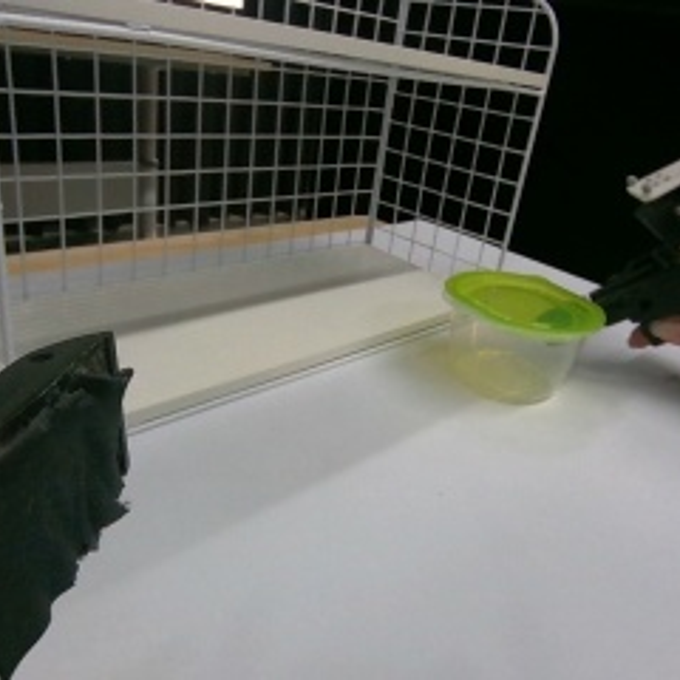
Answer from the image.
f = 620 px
Q: To pick up the container, how wide is it across, in centimetres? Number only.
A: 8
